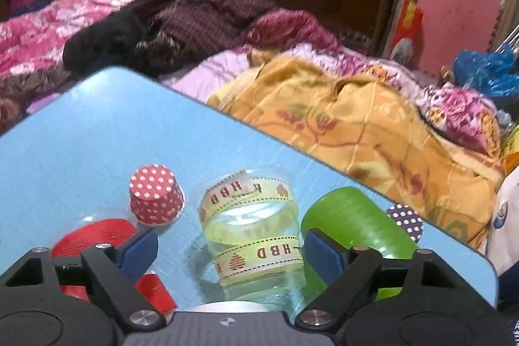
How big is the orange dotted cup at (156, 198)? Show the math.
True size ≈ 4.9 cm
Edge pixels: (156, 164), (157, 225)
Size in pixels = √((157 − 156)² + (225 − 164)²) = 61 px
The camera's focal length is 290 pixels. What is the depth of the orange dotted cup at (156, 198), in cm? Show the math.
Distance from the camera = focal length × true size ÷ size in pixels = 290 × 4.9 ÷ 61 = 23.3 cm
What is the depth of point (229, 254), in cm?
15.4
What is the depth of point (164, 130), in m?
0.31
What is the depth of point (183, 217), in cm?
23.6
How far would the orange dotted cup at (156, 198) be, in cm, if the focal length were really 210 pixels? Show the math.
Distance from the camera = focal length × true size ÷ size in pixels = 210 × 4.9 ÷ 61 = 16.9 cm
